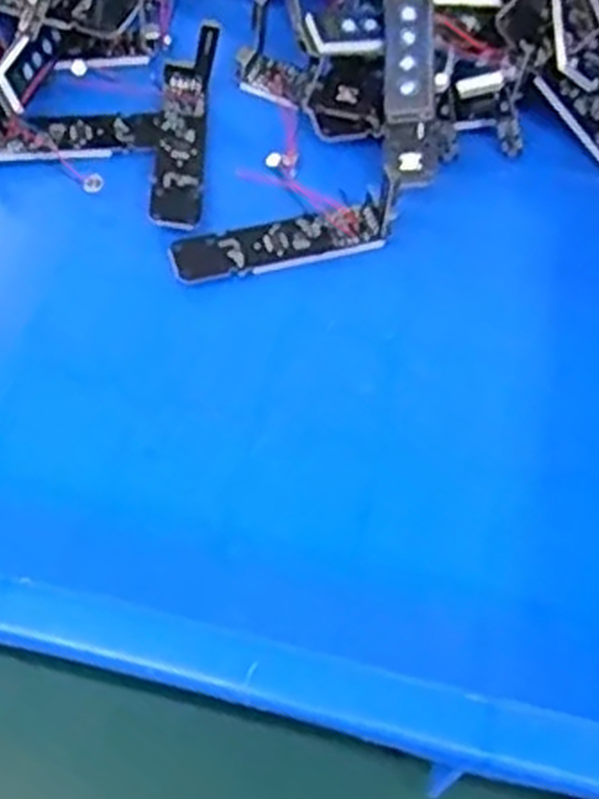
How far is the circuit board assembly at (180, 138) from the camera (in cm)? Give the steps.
Opposite edges: (204, 23), (183, 230)
Real size ≈ 7.7 cm
Size in pixels = sqrt((204 - 183)^2 + (230 - 23)^2) = 208 px
Focal length ≈ 1030 px
Depth = focal length * real size / size in pixels = 1030 * 7.7 / 208 = 38.1 cm
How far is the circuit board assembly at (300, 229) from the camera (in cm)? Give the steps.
Opposite edges: (175, 272), (395, 206)
Real size ≈ 8.3 cm
Size in pixels = sqrt((395 - 175)^2 + (272 - 206)^2) = 230 px
Depth = focal length * real size / size in pixels = 1030 * 8.3 / 230 = 37.2 cm
